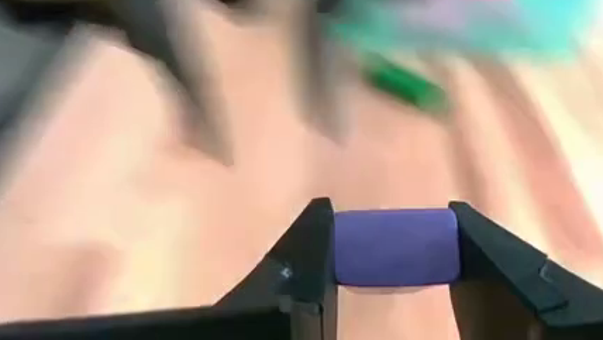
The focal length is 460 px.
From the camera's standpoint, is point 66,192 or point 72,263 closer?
point 72,263

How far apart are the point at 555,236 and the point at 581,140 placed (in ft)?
0.35

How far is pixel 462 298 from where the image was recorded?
8.5cm

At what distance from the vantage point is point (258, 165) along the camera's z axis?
33.5cm

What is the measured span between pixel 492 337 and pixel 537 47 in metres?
0.41

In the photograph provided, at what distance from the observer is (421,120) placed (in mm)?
361

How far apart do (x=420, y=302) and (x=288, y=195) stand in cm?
11.2

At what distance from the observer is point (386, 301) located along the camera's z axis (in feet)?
0.84

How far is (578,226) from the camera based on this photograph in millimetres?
283

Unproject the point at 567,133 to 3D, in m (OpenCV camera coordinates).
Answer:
(0.215, -0.029, 0.344)

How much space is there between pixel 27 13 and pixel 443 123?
277 mm

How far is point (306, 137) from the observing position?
13.93 inches

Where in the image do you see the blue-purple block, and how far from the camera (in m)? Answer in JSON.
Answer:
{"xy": [392, 258], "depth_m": 0.081}

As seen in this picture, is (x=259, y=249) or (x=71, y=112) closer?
(x=259, y=249)

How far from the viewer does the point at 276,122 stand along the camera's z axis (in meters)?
0.37

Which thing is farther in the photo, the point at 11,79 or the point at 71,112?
the point at 11,79

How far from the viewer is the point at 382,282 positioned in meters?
0.08

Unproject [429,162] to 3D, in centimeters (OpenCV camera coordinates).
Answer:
(9.4, -0.5, 32.9)
